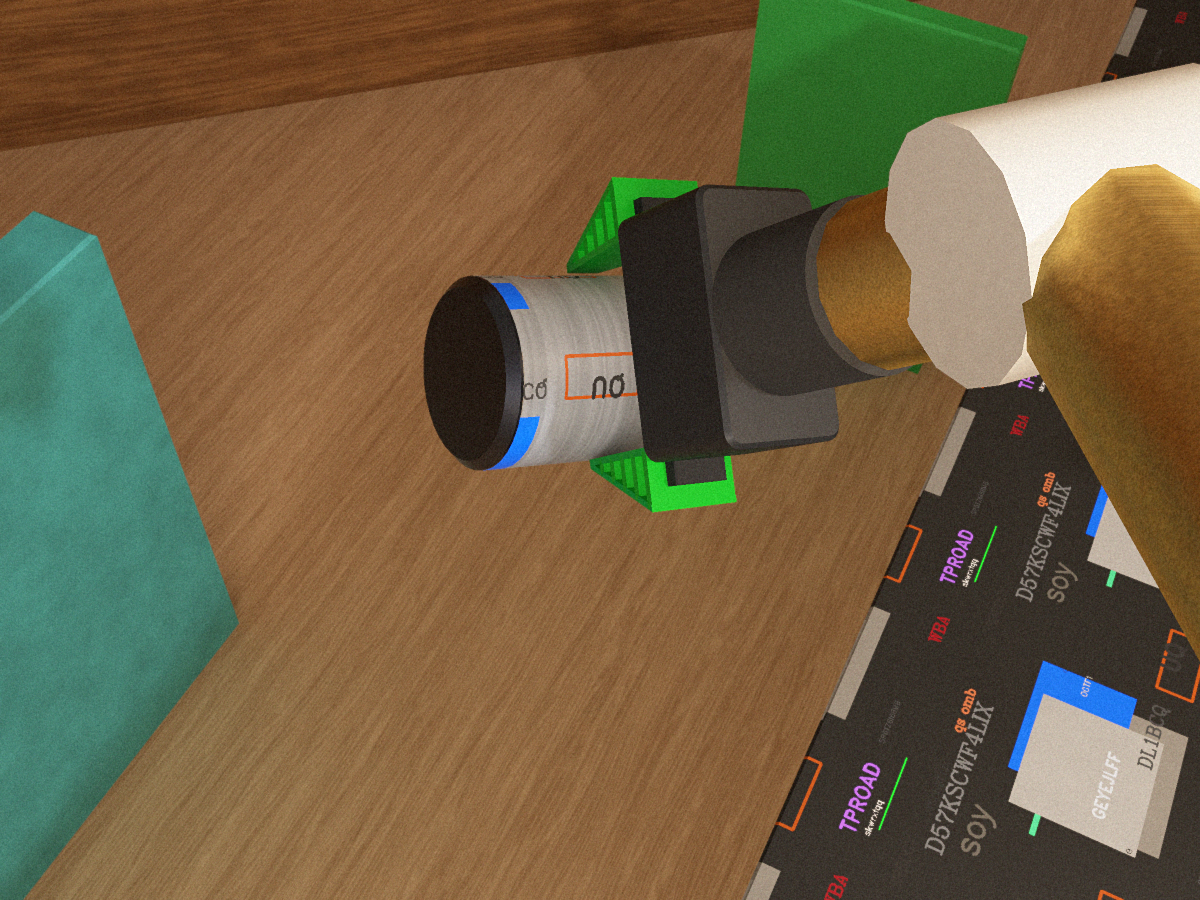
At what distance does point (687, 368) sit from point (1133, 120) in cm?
16.6

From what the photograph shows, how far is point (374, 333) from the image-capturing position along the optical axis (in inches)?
86.17

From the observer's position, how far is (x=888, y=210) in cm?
35.8

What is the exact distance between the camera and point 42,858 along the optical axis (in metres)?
1.604

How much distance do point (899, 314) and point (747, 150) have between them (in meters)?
1.681

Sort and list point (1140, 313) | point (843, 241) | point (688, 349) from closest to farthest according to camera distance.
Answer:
point (1140, 313) < point (843, 241) < point (688, 349)

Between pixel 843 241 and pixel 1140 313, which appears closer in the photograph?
pixel 1140 313

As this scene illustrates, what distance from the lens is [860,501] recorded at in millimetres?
1999

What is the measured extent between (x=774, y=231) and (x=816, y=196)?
1.633 metres

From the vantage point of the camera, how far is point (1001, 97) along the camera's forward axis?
1733 mm

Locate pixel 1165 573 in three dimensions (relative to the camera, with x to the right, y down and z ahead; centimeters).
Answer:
(10.1, 2.2, 23.7)

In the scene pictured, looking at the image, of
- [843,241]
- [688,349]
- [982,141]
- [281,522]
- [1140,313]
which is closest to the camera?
[1140,313]

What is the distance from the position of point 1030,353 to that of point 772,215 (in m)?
0.152

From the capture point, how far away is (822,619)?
187.1cm

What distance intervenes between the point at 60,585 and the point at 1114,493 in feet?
4.467

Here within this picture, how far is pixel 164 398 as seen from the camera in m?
2.093

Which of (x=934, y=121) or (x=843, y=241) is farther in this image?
(x=843, y=241)

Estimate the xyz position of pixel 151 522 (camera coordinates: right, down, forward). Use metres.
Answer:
(-0.521, 0.084, 1.548)

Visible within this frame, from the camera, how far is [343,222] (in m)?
2.352

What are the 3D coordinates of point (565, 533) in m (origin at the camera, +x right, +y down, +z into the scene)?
(-0.050, 0.122, 1.951)

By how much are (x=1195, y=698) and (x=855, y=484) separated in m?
1.263

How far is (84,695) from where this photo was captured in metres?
1.555
